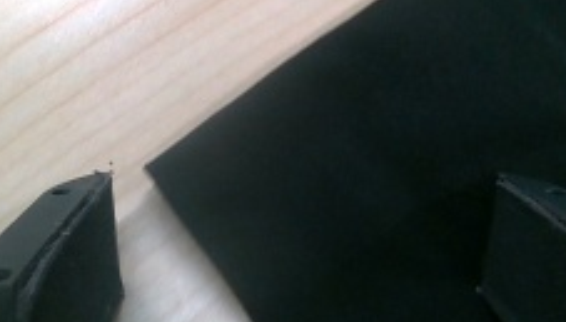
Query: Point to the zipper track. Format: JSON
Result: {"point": null}
Query: Tell me how far into the scene the cloth near <517, 126> sits, measured from the camera. I need it in meters. Format: JSON
Result: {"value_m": 0.143}
Query: What's the distance to pixel <455, 218> from the camera position? I need it in meters. Format: JSON
Result: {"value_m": 0.120}
Query: What's nearer the camera in this picture, pixel <238, 106> or pixel <400, 233>? Format: JSON
Result: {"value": "pixel <400, 233>"}
